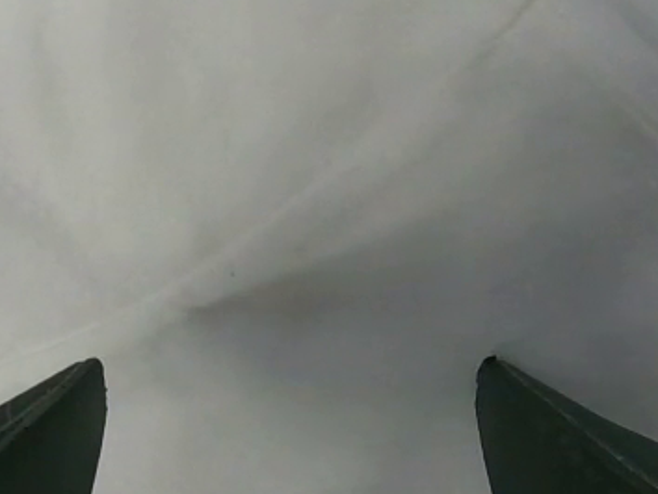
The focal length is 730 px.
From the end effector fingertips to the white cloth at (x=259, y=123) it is 5 cm.
